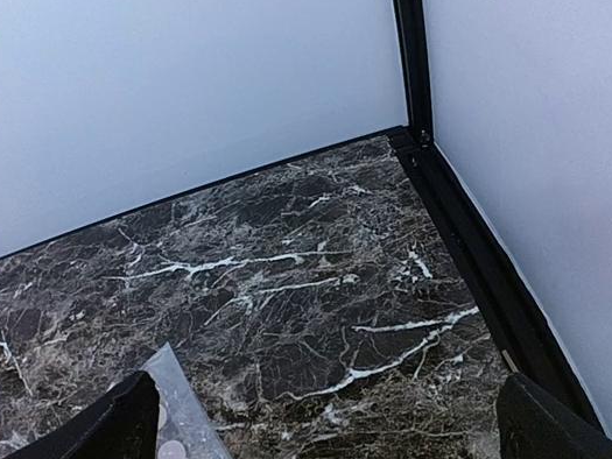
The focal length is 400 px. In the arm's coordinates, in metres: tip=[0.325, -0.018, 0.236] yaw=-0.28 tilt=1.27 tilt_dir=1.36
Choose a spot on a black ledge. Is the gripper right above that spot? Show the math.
Black ledge: pixel (478, 256)
Where the gripper would land: below the image
Gap right in the image ≈ 0.109 m
Gap up in the image ≈ 0.212 m
Image right, in the arm's axes = (cos(yaw), sin(yaw)) = (cos(-0.28), sin(-0.28)) = (0.961, -0.276)
Image up, in the arm's axes = (-sin(yaw), cos(yaw)) = (0.276, 0.961)
Move = gap right * image right + gap up * image up = 0.109 * (0.961, -0.276) + 0.212 * (0.276, 0.961) = (0.163, 0.174) m
Goal = tip + move = (0.325, -0.018) + (0.163, 0.174) = (0.488, 0.156) m
Distance to move = sqrt(0.163^2 + 0.174^2) = 0.238 m
Lined up (within 0.02 m)? 0.238 >= 0.02, so no
